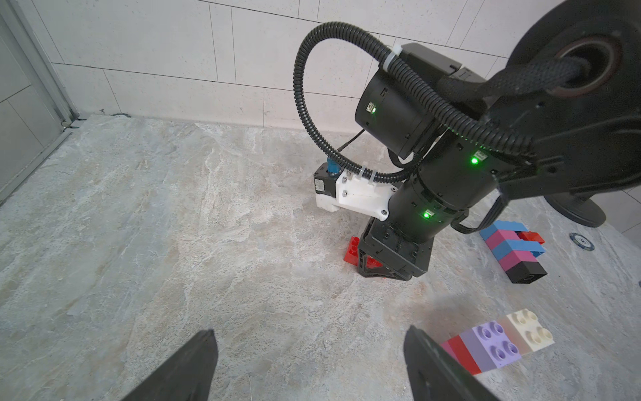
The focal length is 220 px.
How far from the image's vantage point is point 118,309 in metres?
0.230

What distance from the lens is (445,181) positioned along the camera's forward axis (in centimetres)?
18.5

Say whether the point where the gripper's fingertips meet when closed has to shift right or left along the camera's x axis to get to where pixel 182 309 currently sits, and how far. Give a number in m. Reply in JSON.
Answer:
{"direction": "left", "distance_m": 0.137}

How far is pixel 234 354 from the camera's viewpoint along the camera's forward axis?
22.1 centimetres

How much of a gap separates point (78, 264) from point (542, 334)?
0.482 meters

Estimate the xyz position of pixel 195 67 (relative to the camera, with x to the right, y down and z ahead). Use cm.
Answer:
(-22.6, -26.1, 43.7)

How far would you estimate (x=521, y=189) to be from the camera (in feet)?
0.511

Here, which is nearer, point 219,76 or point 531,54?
point 531,54

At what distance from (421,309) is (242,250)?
0.789 ft

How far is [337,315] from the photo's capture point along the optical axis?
0.856 feet

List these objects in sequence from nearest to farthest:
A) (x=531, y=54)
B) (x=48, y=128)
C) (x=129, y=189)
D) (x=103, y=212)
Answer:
(x=531, y=54) → (x=103, y=212) → (x=129, y=189) → (x=48, y=128)

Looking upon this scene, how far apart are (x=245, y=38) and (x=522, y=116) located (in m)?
0.451

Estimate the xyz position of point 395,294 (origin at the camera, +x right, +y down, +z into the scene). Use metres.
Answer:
(0.109, 0.102, 0.290)

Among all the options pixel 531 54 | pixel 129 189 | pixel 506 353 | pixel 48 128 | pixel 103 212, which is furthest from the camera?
pixel 48 128

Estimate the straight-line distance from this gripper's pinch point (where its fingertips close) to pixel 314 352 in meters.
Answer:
0.164

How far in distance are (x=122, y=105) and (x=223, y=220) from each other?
0.367m

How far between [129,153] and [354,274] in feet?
1.354

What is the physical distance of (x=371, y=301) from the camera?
0.278m

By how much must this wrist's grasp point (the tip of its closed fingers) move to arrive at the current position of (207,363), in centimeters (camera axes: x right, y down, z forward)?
(-4.0, 0.5, -0.9)

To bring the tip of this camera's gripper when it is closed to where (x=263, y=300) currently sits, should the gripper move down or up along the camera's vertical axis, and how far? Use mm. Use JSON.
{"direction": "down", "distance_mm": 47}

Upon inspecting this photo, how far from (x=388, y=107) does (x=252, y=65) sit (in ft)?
1.240

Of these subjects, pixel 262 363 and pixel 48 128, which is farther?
pixel 48 128

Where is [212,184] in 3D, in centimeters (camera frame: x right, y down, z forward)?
(-15.9, -3.8, 36.3)

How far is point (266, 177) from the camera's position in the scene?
15.50 inches

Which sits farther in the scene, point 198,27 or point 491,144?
point 198,27

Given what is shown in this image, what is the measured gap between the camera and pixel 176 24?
39.2cm

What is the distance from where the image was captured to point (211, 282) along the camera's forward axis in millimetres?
263
